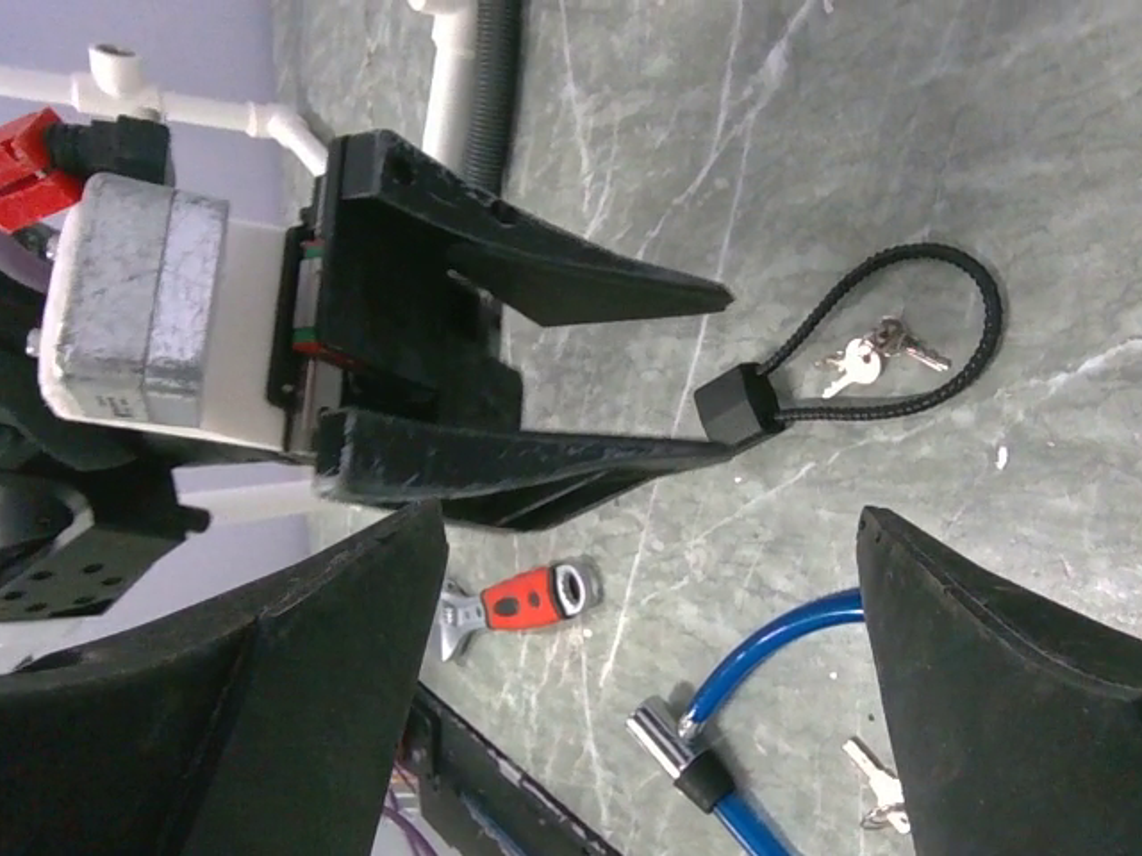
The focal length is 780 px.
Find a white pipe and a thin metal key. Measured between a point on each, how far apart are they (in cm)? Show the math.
White pipe: pixel (109, 93), depth ≈ 67.5 cm
Thin metal key: pixel (860, 364), depth ≈ 30.5 cm
Difference across the image ≈ 63.2 cm
Depth difference = 67.5 − 30.5 = 37.0 cm
Distance = √(difference across the image² + depth difference²) = √(63.2² + 37.0²) = 73.2 cm
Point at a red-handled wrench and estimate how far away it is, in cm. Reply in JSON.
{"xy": [550, 592], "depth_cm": 47.6}
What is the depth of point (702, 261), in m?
0.370
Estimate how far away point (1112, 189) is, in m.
0.233
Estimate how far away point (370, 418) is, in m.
0.191
